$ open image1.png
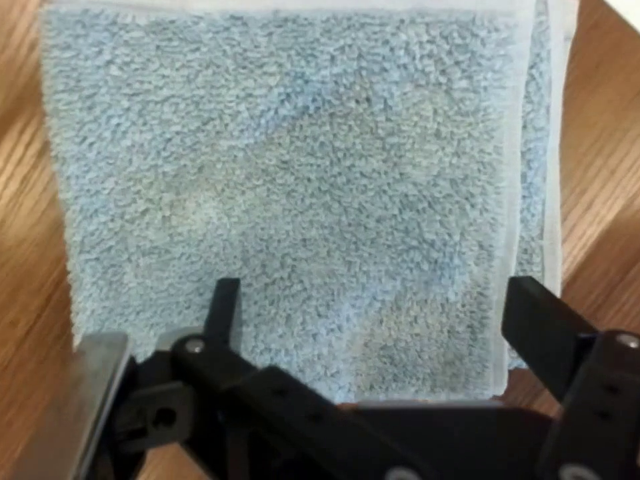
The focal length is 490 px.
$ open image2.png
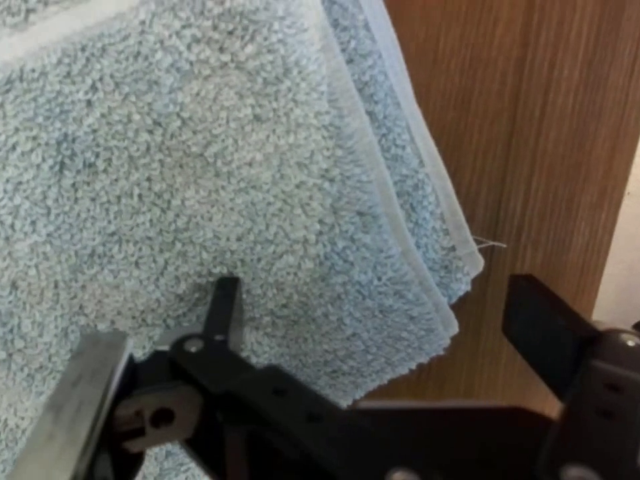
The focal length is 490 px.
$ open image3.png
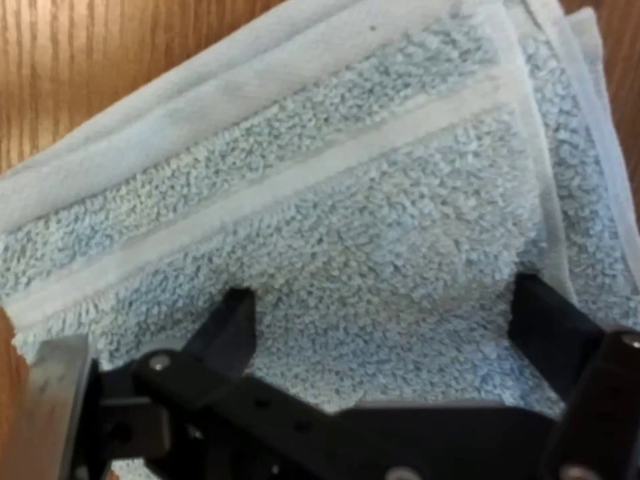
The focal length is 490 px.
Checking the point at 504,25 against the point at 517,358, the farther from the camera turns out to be the point at 517,358.
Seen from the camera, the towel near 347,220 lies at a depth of 0.142 m.
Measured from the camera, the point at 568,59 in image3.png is 0.137 m away.
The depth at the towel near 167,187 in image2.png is 0.144 m.
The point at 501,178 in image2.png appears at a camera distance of 0.189 m.
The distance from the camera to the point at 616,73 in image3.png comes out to 0.150 m.
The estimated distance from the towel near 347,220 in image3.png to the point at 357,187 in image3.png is 0.010 m.
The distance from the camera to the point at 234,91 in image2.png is 0.142 m.
